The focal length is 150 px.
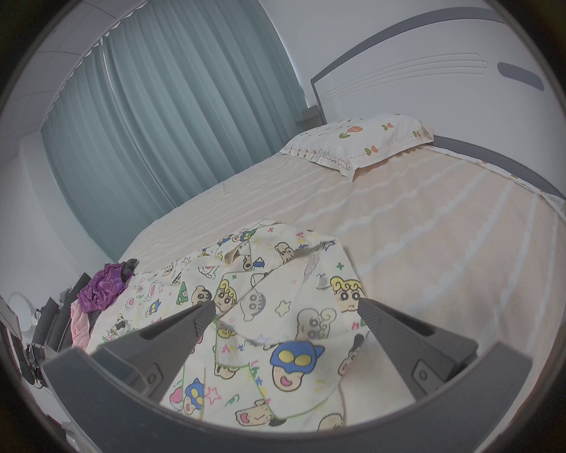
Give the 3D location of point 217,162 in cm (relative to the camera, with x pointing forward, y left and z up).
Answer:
(132.5, 61.9, 61.7)

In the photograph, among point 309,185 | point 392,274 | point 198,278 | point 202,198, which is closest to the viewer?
point 392,274

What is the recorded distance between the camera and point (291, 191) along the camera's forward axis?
441mm

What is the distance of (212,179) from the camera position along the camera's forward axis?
4.548ft

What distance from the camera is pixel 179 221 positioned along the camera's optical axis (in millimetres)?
737

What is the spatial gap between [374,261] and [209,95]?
5.404 ft

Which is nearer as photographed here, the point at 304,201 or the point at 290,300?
the point at 290,300

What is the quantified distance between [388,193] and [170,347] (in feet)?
1.172

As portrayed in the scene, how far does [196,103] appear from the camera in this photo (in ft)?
3.300

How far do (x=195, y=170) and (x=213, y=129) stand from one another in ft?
1.404

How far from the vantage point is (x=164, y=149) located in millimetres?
1130

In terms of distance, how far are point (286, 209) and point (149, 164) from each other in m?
1.652

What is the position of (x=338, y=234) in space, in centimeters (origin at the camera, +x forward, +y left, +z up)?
(23.5, -9.1, -1.3)

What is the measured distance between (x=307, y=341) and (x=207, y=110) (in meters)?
1.638

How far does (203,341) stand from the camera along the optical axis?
0.163 m

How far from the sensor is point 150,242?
709mm

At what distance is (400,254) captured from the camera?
163mm

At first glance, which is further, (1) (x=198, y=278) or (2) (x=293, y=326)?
(1) (x=198, y=278)

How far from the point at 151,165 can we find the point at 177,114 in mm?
554

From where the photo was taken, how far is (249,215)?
0.424 meters

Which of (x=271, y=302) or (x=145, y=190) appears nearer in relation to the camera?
(x=271, y=302)

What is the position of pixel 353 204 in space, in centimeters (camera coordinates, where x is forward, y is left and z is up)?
(28.0, -13.9, 4.4)

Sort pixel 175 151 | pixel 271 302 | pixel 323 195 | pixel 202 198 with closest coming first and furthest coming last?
pixel 271 302 → pixel 323 195 → pixel 202 198 → pixel 175 151
